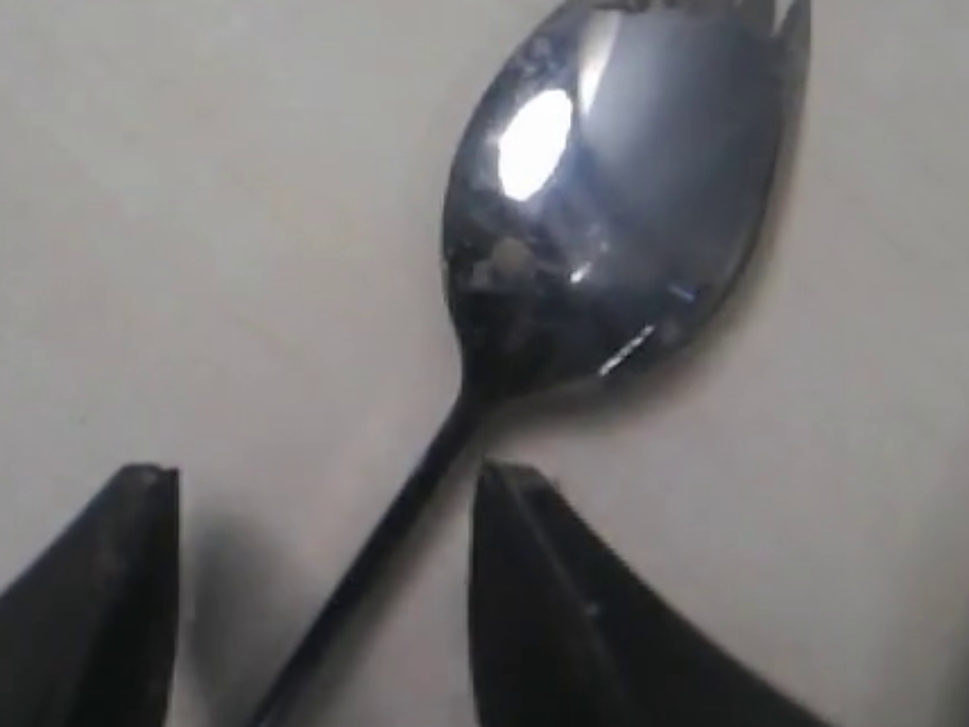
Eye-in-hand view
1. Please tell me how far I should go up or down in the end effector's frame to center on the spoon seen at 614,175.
Up: 3.6 centimetres.
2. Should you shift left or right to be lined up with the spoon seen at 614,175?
Right.
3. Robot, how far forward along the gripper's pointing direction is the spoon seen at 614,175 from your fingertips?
About 1.8 centimetres.
